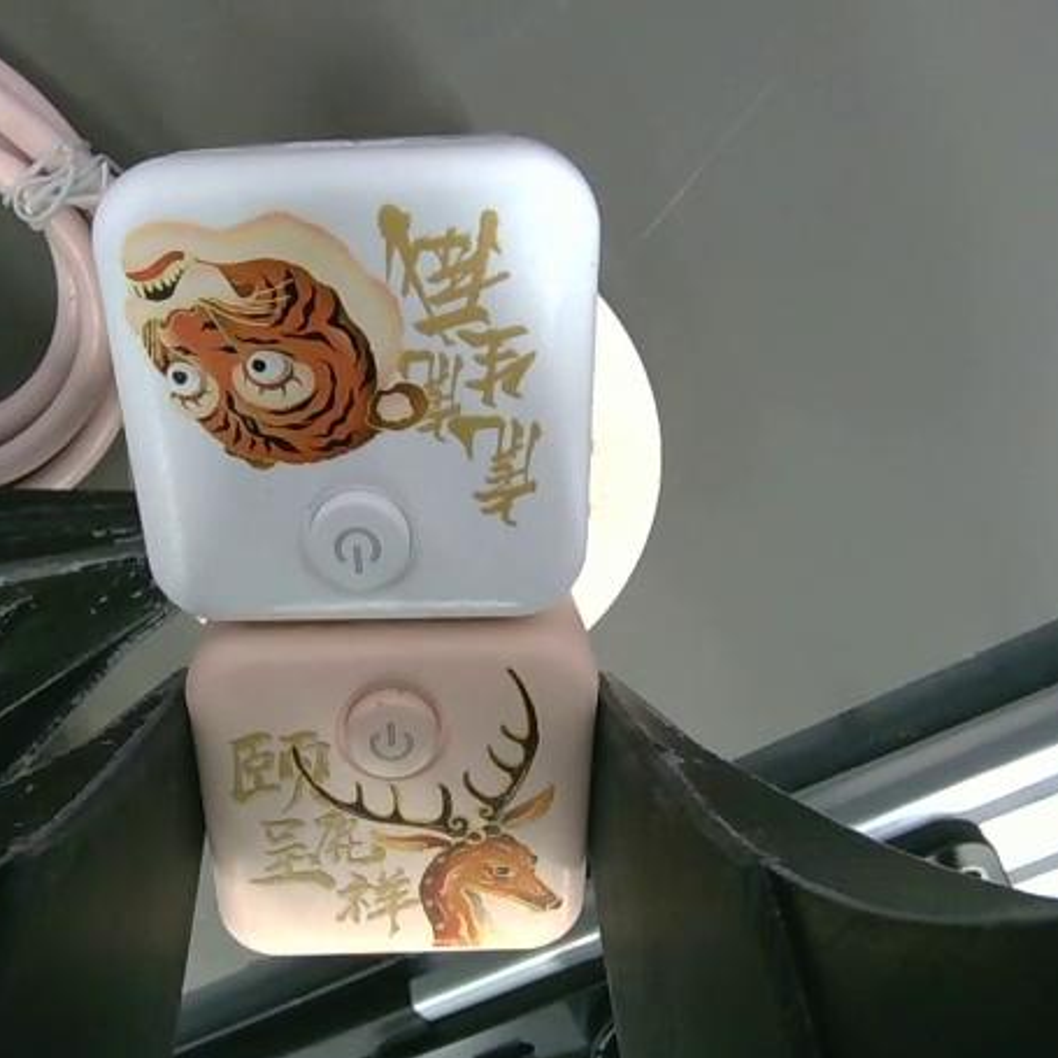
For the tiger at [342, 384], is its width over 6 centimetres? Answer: No
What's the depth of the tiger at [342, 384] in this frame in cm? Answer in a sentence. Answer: From the viewpoint of this photo, the tiger at [342, 384] is 10.7 centimetres away.
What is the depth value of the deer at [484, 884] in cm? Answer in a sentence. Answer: Relative to the camera, the deer at [484, 884] sits at a depth of 13.2 centimetres.
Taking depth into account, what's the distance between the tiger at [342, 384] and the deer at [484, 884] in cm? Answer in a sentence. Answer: The estimated distance from the deer at [484, 884] to the tiger at [342, 384] is 7.4 centimetres.
